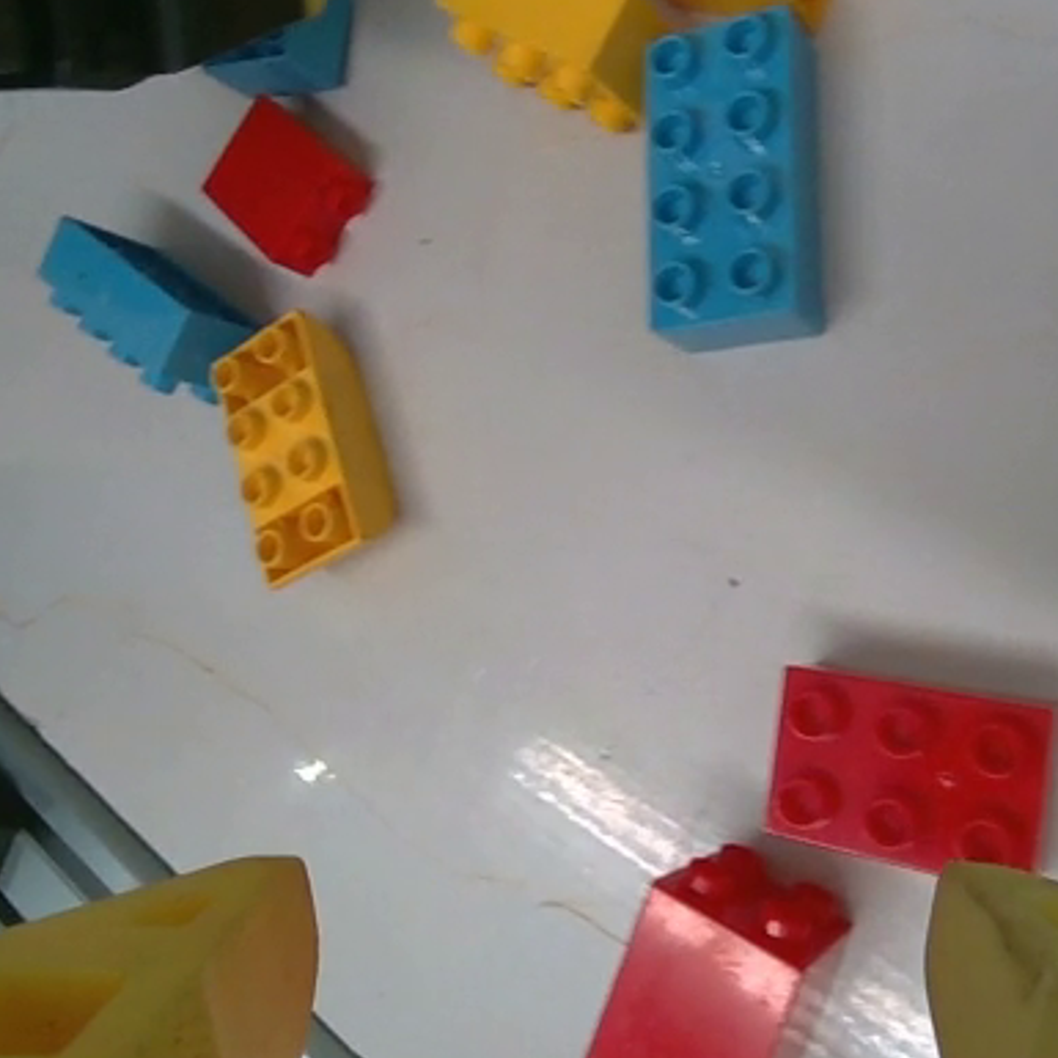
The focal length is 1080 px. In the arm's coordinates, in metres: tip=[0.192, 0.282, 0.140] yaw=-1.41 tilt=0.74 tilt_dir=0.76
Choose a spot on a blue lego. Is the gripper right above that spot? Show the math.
Blue lego: at (726, 86)
Spot straight below the gripper: (899, 788)
Error right in the picture ≈ -0.029 m
Error up in the picture ≈ 0.137 m
Picture right, in the arm's axes = (cos(yaw), sin(yaw)) = (cos(-1.41), sin(-1.41)) = (0.160, -0.987)
Picture up, in the arm's axes = (-sin(yaw), cos(yaw)) = (0.987, 0.160)
Move = error right × picture right + error up × picture up = -0.029 × (0.160, -0.987) + 0.137 × (0.987, 0.160) = (0.131, 0.051) m
Goal = tip + move = (0.192, 0.282) + (0.131, 0.051) = (0.323, 0.333) m
Distance to move = √(0.131² + 0.051²) = 0.141 m
Lined up (within 0.02 m)? 0.141 ≥ 0.02, so no
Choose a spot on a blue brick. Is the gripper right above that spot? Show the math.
Blue brick: at (292, 61)
Spot straight below the gripper: (899, 788)
Error right in the picture ≈ -0.149 m
Error up in the picture ≈ 0.175 m
Picture right, in the arm's axes = (cos(yaw), sin(yaw)) = (cos(-1.41), sin(-1.41)) = (0.160, -0.987)
Picture up, in the arm's axes = (-sin(yaw), cos(yaw)) = (0.987, 0.160)
Move = error right × picture right + error up × picture up = -0.149 × (0.160, -0.987) + 0.175 × (0.987, 0.160) = (0.149, 0.175) m
Goal = tip + move = (0.192, 0.282) + (0.149, 0.175) = (0.341, 0.457) m
Distance to move = √(0.149² + 0.175²) = 0.230 m
Lined up (within 0.02 m)? 0.230 ≥ 0.02, so no
